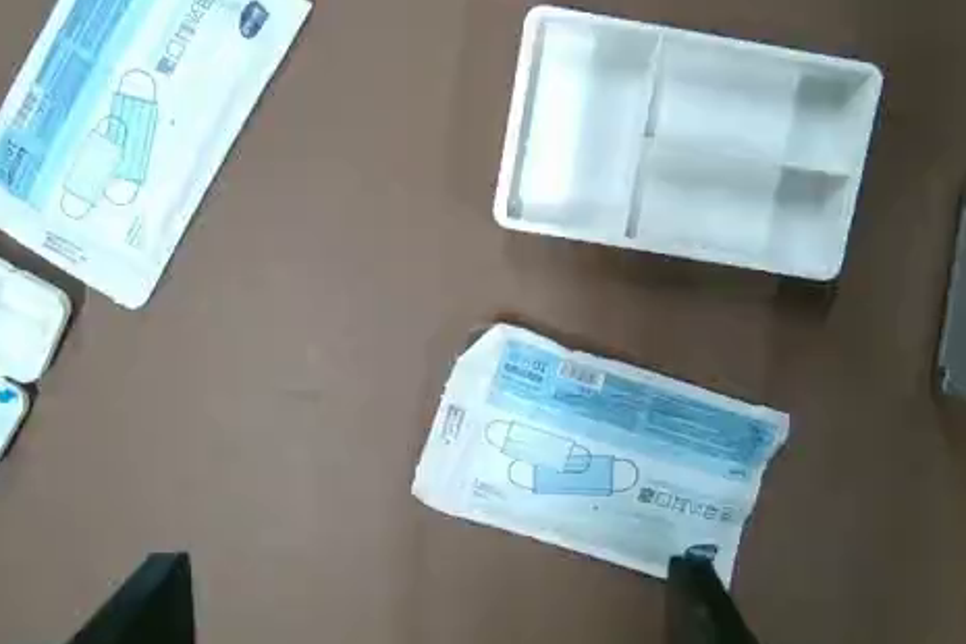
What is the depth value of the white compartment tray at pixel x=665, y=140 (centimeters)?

55.1

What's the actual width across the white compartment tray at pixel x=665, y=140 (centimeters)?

14.4

